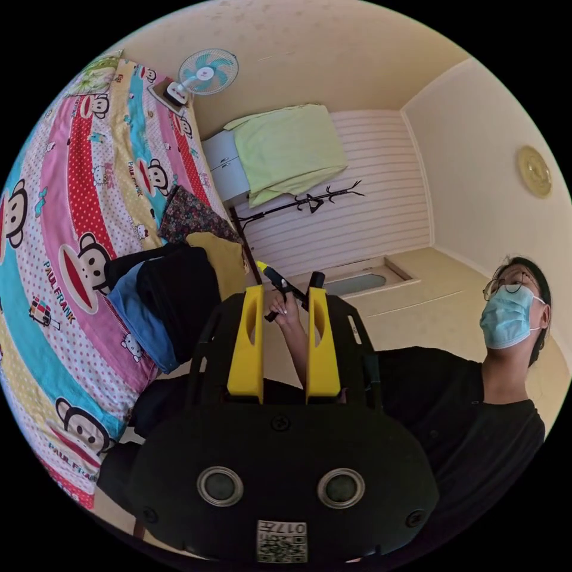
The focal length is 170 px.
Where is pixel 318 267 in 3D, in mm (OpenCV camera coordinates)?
(430, -359, 2419)

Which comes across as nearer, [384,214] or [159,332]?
[159,332]

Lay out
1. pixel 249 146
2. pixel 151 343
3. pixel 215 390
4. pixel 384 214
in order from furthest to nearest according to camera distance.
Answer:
pixel 384 214
pixel 249 146
pixel 151 343
pixel 215 390

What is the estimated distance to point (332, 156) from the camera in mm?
1510

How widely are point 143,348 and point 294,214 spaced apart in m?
2.139

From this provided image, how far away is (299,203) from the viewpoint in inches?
74.56

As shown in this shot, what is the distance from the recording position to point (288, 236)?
7.381 ft

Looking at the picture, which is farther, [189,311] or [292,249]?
[292,249]

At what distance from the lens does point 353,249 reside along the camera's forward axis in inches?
88.34

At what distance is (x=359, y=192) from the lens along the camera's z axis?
5.960 feet

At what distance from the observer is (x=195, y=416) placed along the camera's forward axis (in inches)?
1.75

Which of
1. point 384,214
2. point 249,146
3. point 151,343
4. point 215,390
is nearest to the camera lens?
point 215,390

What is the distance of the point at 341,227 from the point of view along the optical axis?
209.9 centimetres

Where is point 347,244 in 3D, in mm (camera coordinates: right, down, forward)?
(813, -669, 2219)

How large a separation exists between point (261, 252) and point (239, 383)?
8.070 ft

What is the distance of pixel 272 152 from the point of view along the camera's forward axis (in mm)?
1431

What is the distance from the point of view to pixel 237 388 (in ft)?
0.203

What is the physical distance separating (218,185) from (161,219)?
1448mm

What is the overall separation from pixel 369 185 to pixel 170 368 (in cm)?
249.8

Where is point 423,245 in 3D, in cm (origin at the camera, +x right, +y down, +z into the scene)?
(201.5, -70.4, 197.4)

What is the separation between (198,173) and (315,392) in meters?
1.136

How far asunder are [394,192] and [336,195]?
0.803 metres

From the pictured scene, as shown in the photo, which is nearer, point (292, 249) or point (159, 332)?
point (159, 332)
